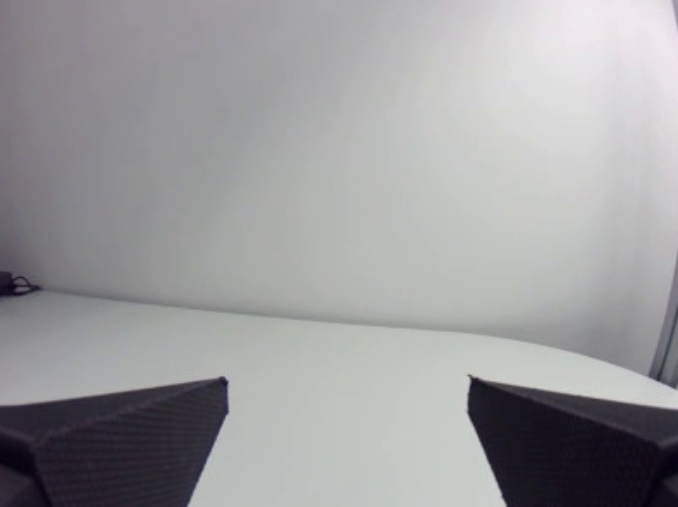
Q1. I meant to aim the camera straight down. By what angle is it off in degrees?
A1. around 81 deg

